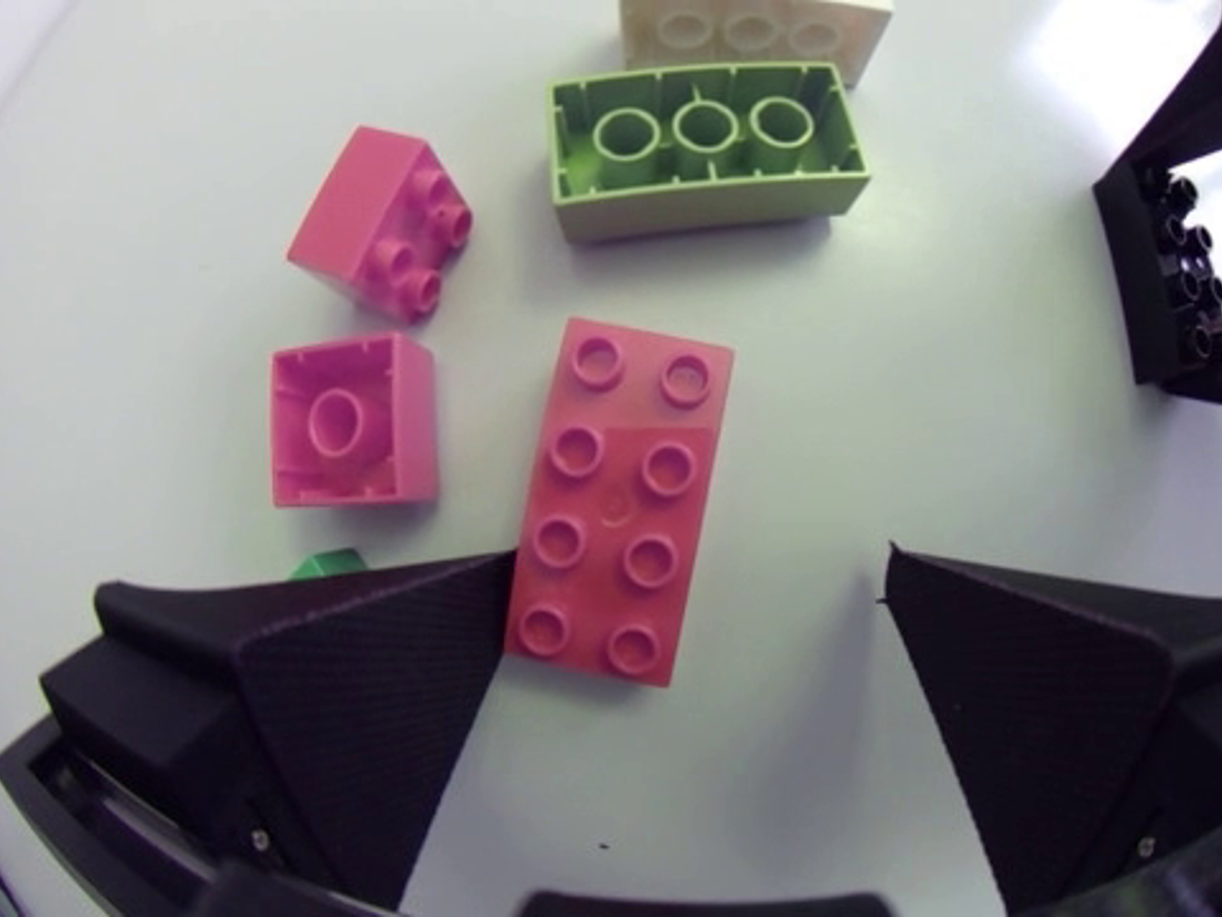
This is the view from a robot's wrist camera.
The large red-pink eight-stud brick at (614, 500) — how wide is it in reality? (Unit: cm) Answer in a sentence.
Width-wise, the large red-pink eight-stud brick at (614, 500) comes in at 3.0 cm.
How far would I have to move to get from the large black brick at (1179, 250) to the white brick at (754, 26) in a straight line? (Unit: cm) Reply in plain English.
Straight-line distance, the large black brick at (1179, 250) to the white brick at (754, 26): 12.6 cm.
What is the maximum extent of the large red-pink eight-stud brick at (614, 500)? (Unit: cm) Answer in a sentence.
Measured along its longest side, the large red-pink eight-stud brick at (614, 500) is about 6.1 cm.
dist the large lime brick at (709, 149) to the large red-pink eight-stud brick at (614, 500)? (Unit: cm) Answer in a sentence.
The large lime brick at (709, 149) and the large red-pink eight-stud brick at (614, 500) are 6.8 cm apart.
